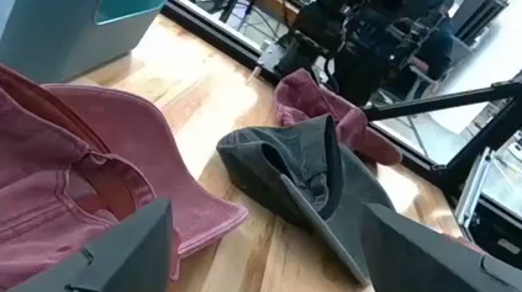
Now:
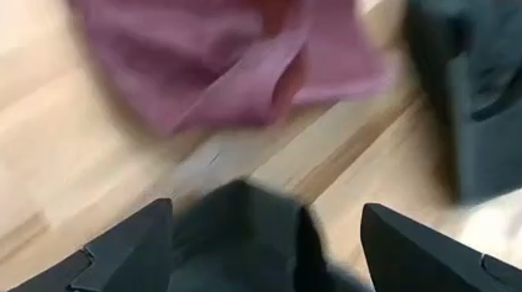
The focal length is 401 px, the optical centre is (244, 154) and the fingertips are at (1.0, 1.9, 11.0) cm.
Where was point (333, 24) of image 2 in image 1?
[180, 193]
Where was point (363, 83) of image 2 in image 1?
[228, 219]
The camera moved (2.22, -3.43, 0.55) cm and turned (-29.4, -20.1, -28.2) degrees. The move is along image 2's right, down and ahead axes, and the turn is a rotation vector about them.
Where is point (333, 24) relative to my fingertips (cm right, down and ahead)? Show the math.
In image 1: (180, 193)
Lens distortion: small
Without the rotation = (180, 193) rotated by (29.4, 20.1, 28.2) degrees = (363, -19)
Shift in y = -19 - 24 = -43 px
Pixels from centre = -19 - 154 = -173 px
Depth = (focal length × move down - pixels from centre × move ahead) / shift = (401 × (-3.43) - (-173) × 0.55) / (-43) = (-1375.43 - (-95.15)) / (-43) = -1280.28 / (-43) = 29.8 cm
Right of the camera = (x - centre x) × depth / focal length = (333 - 244) × 29.8 / 401 = 6.6 cm
Down from the camera = (y - centre y) × depth / focal length = (24 - 154) × 29.8 / 401 = -9.7 cm
Offset = (right, down, depth) - fingertips = (6.6, -9.7, 29.8) - (1.0, 1.9, 11.0) = (5.6, -11.6, 18.8) cm
Would closing now pinch that exact spot? no
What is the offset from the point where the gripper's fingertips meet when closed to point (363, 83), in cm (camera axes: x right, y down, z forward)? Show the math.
In image 1: (228, 219)
Lens distortion: small
Without the rotation = (228, 219) rotated by (29.4, 20.1, 28.2) degrees = (395, 32)
Shift in y = 32 - 83 = -51 px
Pixels from centre = 32 - 154 = -122 px
Depth = (focal length × move down - pixels from centre × move ahead) / shift = (401 × (-3.43) - (-122) × 0.55) / (-51) = (-1375.43 - (-67.1)) / (-51) = -1308.33 / (-51) = 25.7 cm
Right of the camera = (x - centre x) × depth / focal length = (363 - 244) × 25.7 / 401 = 7.6 cm
Down from the camera = (y - centre y) × depth / focal length = (83 - 154) × 25.7 / 401 = -4.6 cm
Offset = (right, down, depth) - fingertips = (7.6, -4.6, 25.7) - (1.0, 1.9, 11.0) = (6.6, -6.5, 14.7) cm
Would closing now pinch that exact spot? no
